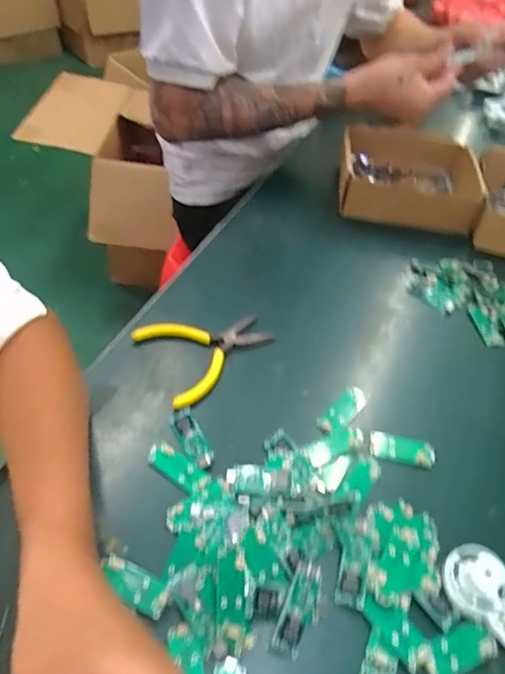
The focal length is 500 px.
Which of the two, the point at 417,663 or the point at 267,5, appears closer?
the point at 417,663

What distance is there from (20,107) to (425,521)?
1.95 m

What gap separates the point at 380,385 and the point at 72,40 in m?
2.29

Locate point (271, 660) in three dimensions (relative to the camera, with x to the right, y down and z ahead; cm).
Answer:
(1.1, 19.6, 30.6)

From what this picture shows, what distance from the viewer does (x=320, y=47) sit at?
76.3cm

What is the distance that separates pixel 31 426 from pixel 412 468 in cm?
28.7

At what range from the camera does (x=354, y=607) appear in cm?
32.4

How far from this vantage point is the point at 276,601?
0.32m

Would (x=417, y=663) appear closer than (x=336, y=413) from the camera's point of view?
Yes

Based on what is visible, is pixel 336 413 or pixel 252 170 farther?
pixel 252 170

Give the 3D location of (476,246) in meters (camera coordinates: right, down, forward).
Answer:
(0.270, -0.108, 0.607)

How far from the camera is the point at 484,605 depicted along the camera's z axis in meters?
0.32

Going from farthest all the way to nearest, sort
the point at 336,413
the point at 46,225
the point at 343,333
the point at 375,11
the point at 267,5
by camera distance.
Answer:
the point at 46,225 > the point at 375,11 > the point at 267,5 > the point at 343,333 > the point at 336,413

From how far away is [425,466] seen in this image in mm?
404

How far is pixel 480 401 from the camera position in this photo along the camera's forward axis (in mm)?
443

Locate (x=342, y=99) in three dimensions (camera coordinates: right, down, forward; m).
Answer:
(0.118, -0.311, 0.659)

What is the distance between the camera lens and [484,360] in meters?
0.48

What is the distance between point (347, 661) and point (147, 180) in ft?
3.48

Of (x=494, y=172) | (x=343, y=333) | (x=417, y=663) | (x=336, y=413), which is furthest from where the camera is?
(x=494, y=172)

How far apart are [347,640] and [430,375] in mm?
236

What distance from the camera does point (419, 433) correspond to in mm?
419

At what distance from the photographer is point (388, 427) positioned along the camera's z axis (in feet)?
1.39

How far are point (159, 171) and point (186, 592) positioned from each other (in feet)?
3.27
